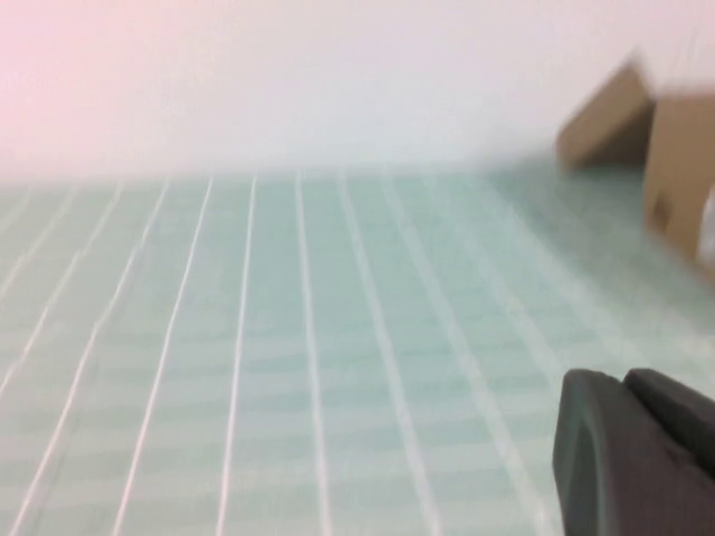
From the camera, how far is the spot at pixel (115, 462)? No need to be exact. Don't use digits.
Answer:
Thirty-one centimetres.
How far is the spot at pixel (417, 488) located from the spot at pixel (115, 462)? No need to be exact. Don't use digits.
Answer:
Fourteen centimetres.
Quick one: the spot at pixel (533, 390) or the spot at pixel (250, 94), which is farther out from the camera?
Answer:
The spot at pixel (250, 94).
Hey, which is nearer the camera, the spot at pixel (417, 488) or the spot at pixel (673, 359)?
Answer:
The spot at pixel (417, 488).
